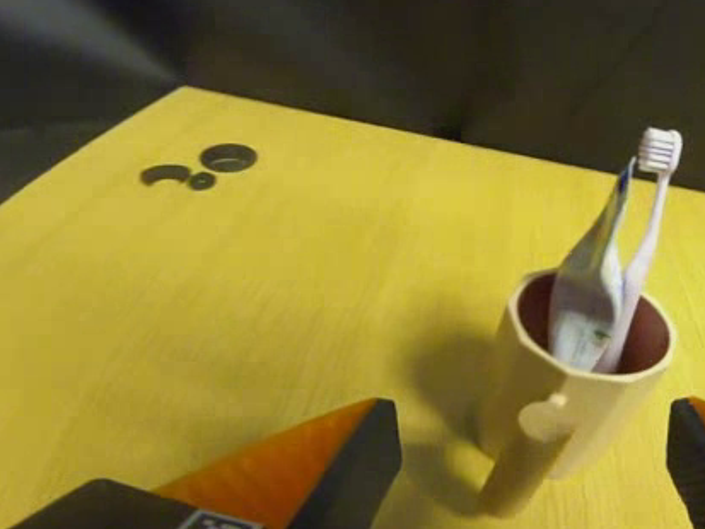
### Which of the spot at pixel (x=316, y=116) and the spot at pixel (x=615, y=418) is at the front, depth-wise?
The spot at pixel (x=615, y=418).

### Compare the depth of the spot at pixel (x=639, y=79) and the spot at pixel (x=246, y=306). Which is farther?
The spot at pixel (x=639, y=79).

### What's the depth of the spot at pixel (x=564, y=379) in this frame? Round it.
7 inches.

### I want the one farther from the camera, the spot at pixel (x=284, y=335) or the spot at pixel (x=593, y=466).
The spot at pixel (x=284, y=335).

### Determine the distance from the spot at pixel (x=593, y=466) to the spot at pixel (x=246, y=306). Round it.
9 inches.

